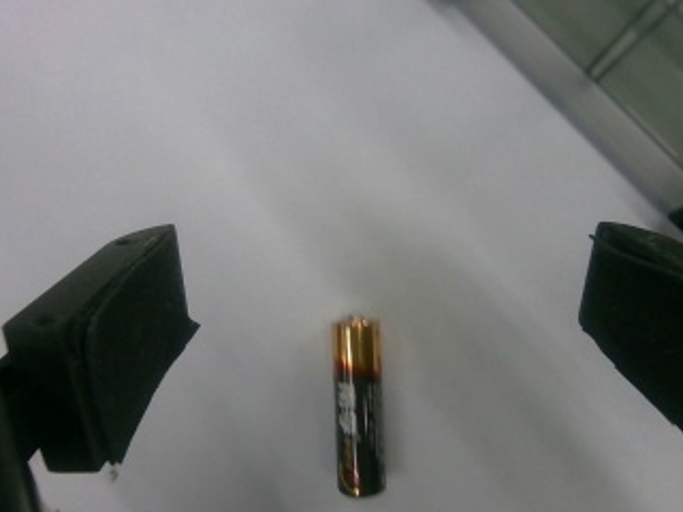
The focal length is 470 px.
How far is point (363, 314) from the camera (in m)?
0.14
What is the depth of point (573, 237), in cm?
14.0
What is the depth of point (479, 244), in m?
0.14
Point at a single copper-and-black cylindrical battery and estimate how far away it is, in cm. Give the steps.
Location: (357, 406)
Opposite edges: (336, 407), (381, 405)
Apparent size = sqrt((381 - 336)**2 + (407 - 405)**2) = 45 px
Actual size ~ 1.3 cm
Distance from the camera = focal length * actual size / apparent size = 470 * 1.3 / 45 = 13.6 cm
